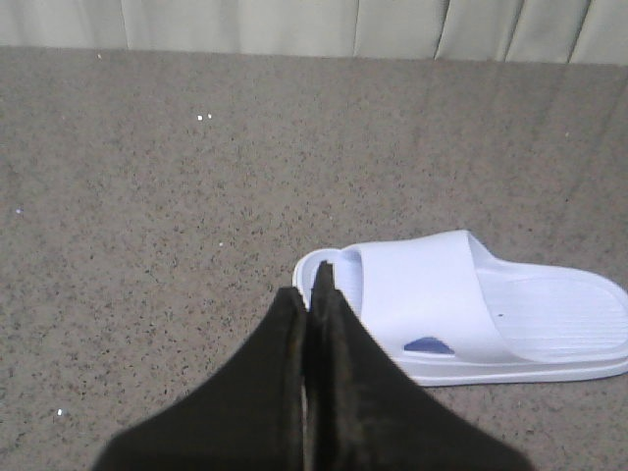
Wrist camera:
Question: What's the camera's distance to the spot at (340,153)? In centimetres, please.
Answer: 50.3 centimetres

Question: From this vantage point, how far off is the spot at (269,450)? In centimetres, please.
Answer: 5.5 centimetres

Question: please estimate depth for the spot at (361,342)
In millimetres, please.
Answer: 93 millimetres

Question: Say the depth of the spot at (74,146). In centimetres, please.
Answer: 49.8 centimetres

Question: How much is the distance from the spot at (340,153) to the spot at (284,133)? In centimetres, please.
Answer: 7.1 centimetres

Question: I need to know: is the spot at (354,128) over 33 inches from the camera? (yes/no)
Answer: no

